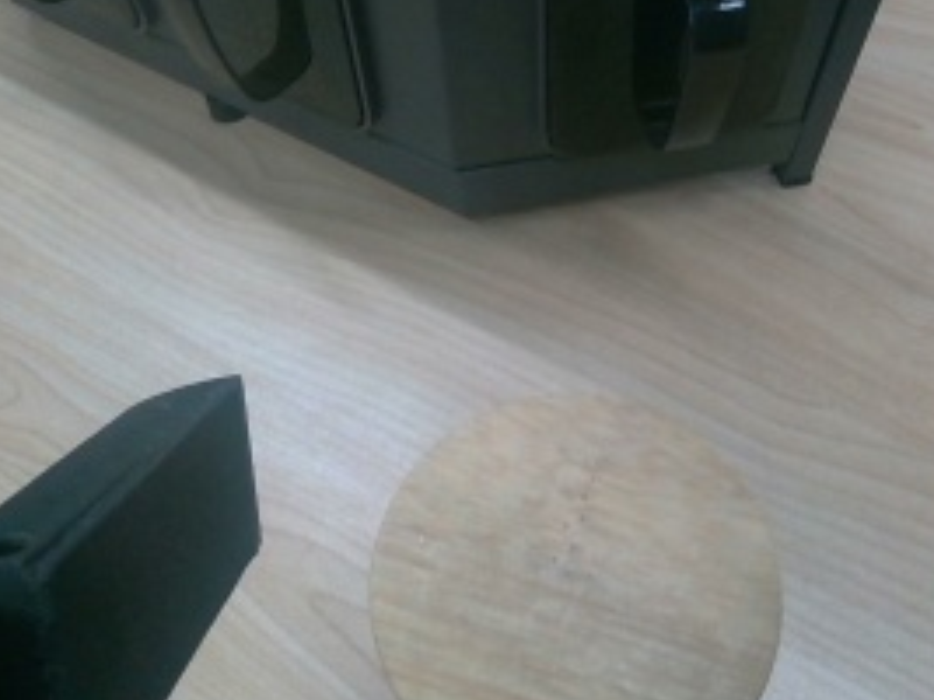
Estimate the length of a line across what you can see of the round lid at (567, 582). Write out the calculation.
True span: about 6.2 cm
Opposite edges: (372, 582), (778, 582)
Span in the image = 778 - 372 = 406 px
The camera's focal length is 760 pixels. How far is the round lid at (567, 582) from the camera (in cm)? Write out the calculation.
Depth = focal length * true span / span in the image = 760 * 6.2 / 406 = 11.6 cm
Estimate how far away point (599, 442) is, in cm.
13.0
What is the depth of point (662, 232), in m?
0.264
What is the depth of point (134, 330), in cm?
23.9
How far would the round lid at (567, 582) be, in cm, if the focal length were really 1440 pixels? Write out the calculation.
Depth = focal length * true span / span in the image = 1440 * 6.2 / 406 = 22.0 cm
